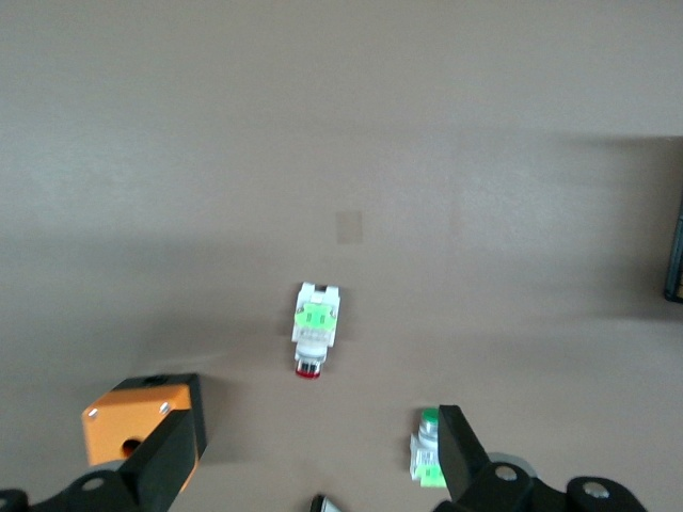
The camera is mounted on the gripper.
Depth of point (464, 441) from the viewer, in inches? 4.8
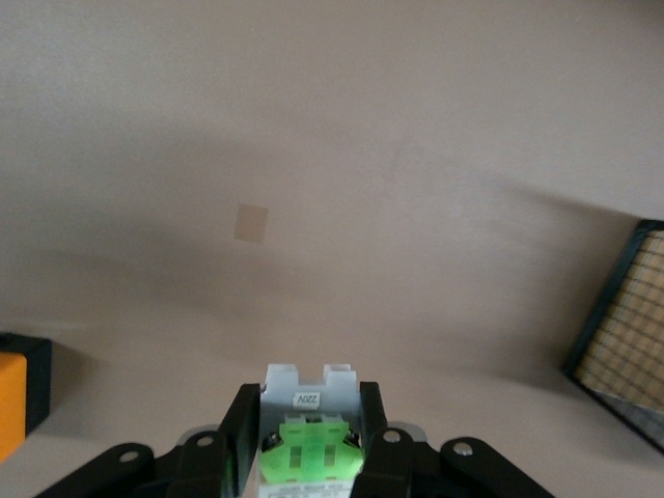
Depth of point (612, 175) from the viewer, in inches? 13.4
